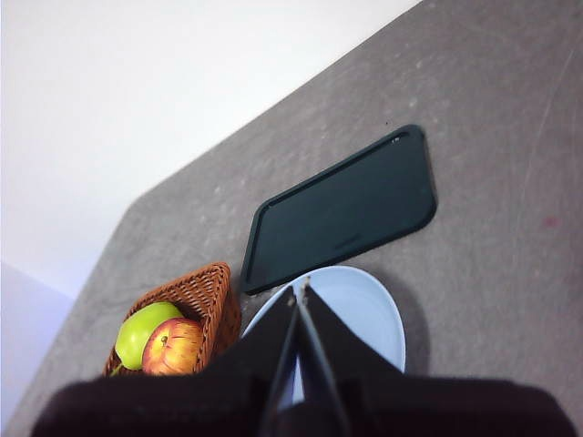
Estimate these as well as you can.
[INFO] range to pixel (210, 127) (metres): 0.92
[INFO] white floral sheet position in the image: not in this picture
